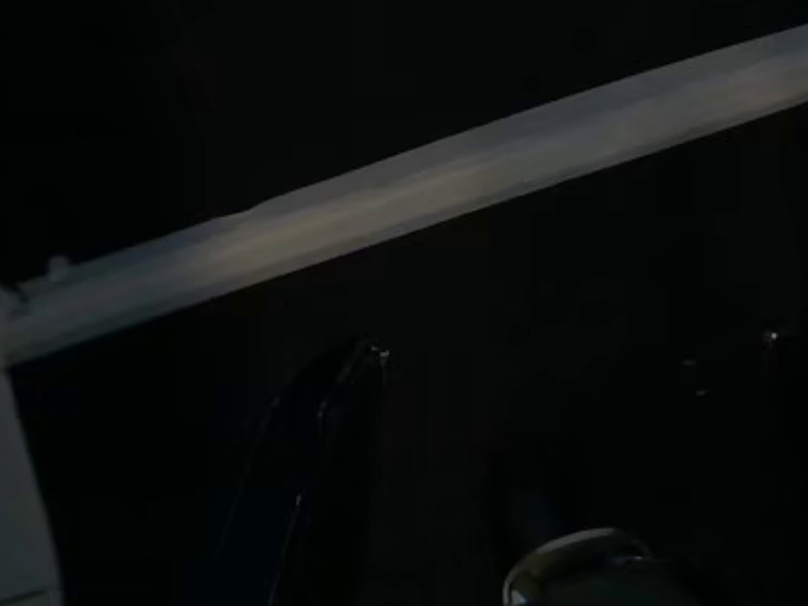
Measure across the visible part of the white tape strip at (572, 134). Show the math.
Real size ~ 6.1 cm
Endpoints: (561, 99), (586, 174)
Size in pixels = sqrt((586 - 561)**2 + (174 - 99)**2) = 79 px
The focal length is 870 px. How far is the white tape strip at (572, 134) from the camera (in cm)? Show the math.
Distance from the camera = focal length * real size / size in pixels = 870 * 6.1 / 79 = 67.2 cm
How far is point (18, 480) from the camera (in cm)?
62.7
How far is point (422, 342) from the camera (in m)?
0.637
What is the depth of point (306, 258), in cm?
63.9
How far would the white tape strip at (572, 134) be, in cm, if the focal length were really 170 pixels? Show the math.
Distance from the camera = focal length * real size / size in pixels = 170 * 6.1 / 79 = 13.1 cm
